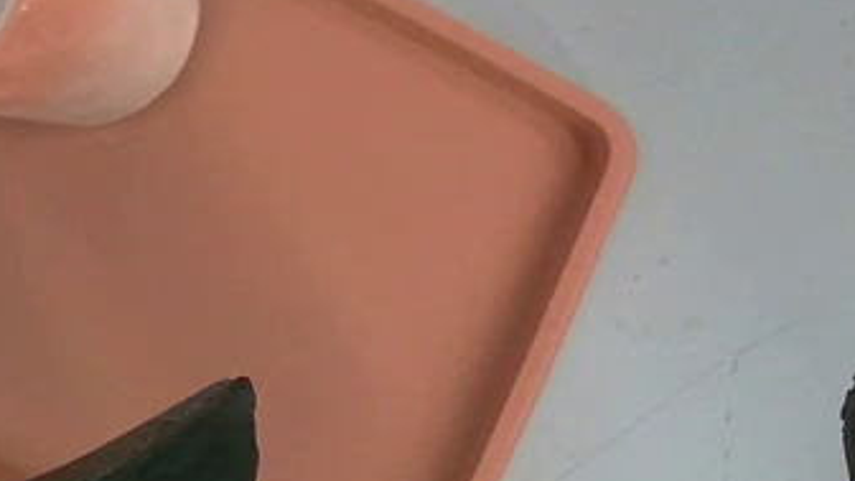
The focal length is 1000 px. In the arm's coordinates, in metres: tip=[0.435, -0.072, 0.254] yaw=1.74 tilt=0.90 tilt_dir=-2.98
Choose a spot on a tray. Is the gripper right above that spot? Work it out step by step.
Tray: at (360, 212)
Spot straight below the gripper: (542, 332)
Error right in the picture ~ -0.068 m
Error up in the picture ~ 0.044 m
Picture right, in the arm's axes = (cos(yaw), sin(yaw)) = (cos(1.74), sin(1.74)) = (-0.168, 0.986)
Picture up, in the arm's axes = (-sin(yaw), cos(yaw)) = (-0.986, -0.168)
Move = error right * picture right + error up * picture up = -0.068 * (-0.168, 0.986) + 0.044 * (-0.986, -0.168) = (-0.032, -0.074) m
Target = tip + move = (0.435, -0.072) + (-0.032, -0.074) = (0.403, -0.146) m
Length of the move = sqrt((-0.032)**2 + (-0.074)**2) = 0.081 m
Lined up (within 0.02 m)? 0.081 >= 0.02, so no
